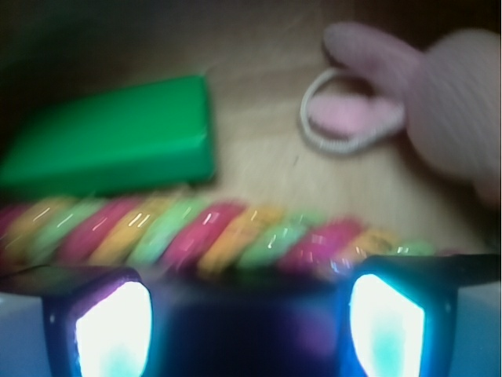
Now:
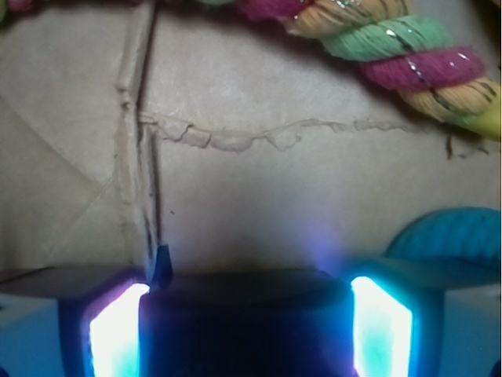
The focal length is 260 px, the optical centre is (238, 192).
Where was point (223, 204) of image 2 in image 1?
out of view
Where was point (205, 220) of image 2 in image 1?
out of view
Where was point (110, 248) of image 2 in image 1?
out of view
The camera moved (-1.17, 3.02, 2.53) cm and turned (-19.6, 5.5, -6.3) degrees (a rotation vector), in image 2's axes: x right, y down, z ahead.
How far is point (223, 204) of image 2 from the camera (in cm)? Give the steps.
Match in image 1: out of view, so can't triangulate
Depth by eye ≈ 7.8 cm
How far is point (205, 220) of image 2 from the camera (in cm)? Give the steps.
Match in image 1: out of view, so can't triangulate
Depth by eye ≈ 7.9 cm
